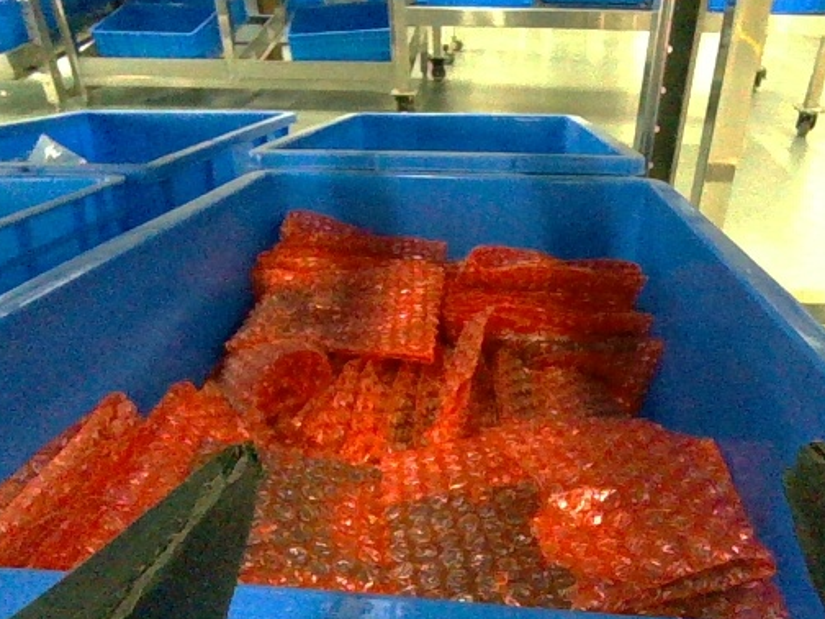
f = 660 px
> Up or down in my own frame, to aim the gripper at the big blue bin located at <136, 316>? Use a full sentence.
To aim directly at the big blue bin located at <136, 316>, the end effector must shift, in its own frame, down.
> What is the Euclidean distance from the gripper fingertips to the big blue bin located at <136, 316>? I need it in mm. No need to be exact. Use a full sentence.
The distance separating the big blue bin located at <136, 316> from the fingertips is 321 millimeters.
